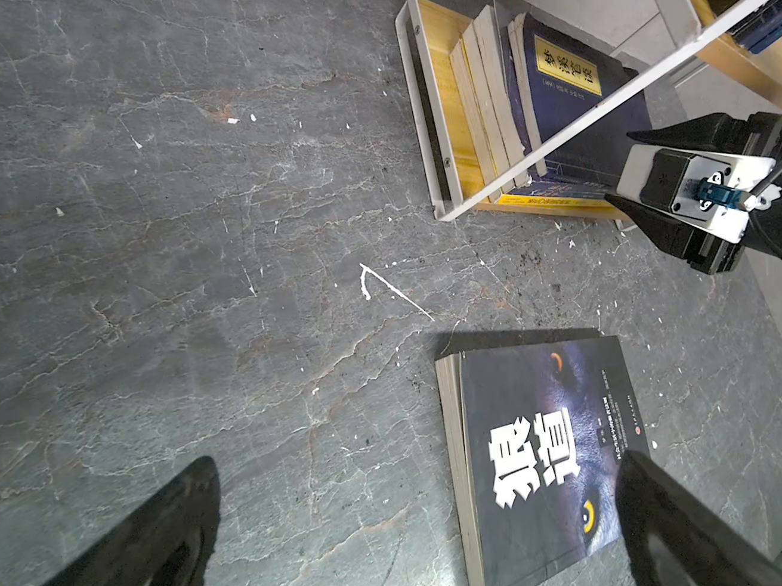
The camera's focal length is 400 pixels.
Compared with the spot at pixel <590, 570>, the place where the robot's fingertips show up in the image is higher.
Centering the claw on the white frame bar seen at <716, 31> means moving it 5.3 inches to the right and 3.6 inches up.
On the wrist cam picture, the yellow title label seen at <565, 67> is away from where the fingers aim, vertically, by 2.7 inches up.
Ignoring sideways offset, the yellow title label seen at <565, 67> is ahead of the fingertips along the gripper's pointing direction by 12.1 inches.
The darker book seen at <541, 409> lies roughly 9.3 inches from the fingertips.
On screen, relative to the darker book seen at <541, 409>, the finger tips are lower.
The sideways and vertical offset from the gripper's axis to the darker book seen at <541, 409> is 3.7 inches to the right and 5.8 inches down.
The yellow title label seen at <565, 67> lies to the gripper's right.
